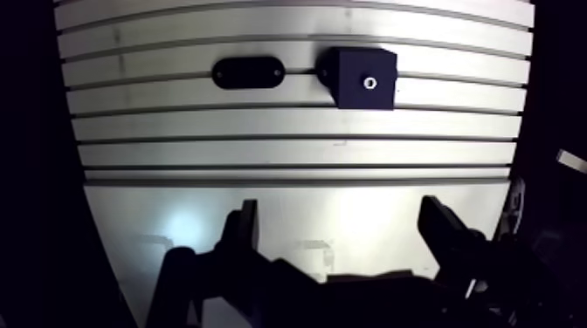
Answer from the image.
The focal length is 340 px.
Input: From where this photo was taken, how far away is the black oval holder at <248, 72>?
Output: 451 millimeters
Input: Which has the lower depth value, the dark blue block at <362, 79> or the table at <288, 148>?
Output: the dark blue block
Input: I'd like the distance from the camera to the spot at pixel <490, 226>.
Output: 560 millimeters
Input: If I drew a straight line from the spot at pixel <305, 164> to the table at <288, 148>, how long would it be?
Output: 38 millimeters
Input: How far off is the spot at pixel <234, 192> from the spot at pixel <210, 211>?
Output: 58 millimeters
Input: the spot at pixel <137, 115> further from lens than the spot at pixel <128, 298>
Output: no
